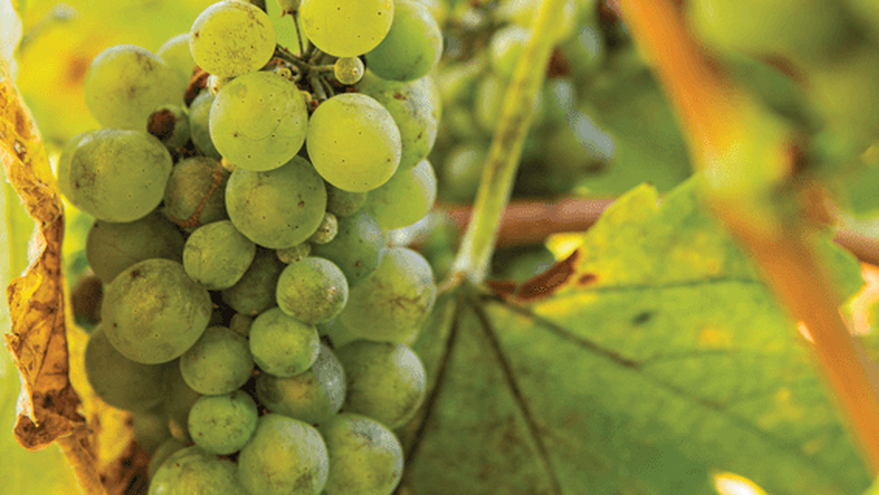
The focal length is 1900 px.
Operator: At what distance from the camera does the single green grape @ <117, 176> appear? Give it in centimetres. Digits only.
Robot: 25.4
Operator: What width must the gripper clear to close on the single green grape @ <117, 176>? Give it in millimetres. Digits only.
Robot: 15
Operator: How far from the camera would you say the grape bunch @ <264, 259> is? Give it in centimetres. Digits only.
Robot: 26.1
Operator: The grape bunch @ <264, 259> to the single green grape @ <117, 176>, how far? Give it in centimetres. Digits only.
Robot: 2.3
